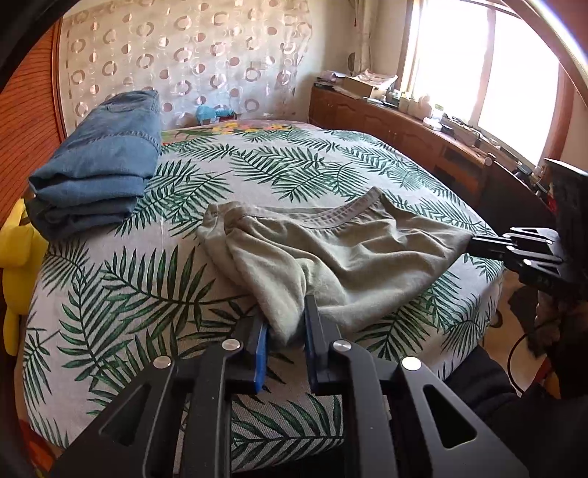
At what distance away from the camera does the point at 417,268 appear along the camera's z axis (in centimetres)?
14.9

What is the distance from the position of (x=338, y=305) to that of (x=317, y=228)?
0.087 meters

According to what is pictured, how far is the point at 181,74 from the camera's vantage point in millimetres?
1315

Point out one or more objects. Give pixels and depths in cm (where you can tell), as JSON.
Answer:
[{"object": "wooden cabinet", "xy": [415, 136], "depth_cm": 120.5}, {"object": "spotted curtain", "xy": [184, 62]}]

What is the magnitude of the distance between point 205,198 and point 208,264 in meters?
0.101

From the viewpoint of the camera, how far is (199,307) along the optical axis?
0.154 m

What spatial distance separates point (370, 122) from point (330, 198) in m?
1.631

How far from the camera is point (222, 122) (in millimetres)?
1286

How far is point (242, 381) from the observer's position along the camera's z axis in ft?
0.209

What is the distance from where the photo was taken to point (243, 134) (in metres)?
0.412

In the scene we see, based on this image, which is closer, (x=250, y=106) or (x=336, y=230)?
(x=336, y=230)

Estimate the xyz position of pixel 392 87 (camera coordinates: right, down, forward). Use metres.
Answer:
(0.933, -1.429, 1.501)

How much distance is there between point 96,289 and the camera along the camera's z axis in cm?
14.6

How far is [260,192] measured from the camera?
266mm

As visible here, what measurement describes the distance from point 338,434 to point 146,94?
1.652 ft

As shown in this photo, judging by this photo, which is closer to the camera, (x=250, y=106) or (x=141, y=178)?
(x=141, y=178)

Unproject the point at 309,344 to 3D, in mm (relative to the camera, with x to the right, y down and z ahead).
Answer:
(8, 37, 81)

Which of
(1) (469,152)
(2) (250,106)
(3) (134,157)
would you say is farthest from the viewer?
(2) (250,106)
